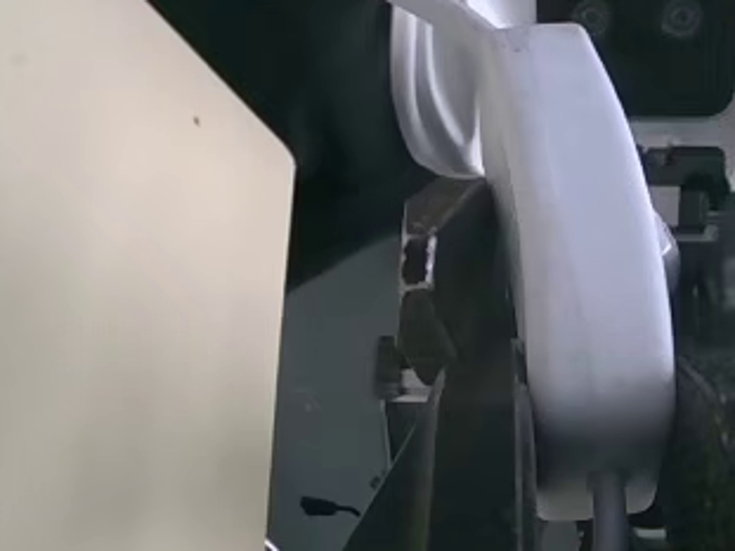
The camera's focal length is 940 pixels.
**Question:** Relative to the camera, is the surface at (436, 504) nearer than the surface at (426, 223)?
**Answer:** Yes.

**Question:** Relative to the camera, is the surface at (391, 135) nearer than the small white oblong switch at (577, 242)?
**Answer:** No.

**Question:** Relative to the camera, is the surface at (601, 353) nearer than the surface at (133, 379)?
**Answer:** Yes.

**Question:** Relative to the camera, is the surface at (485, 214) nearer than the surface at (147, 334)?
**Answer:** Yes.

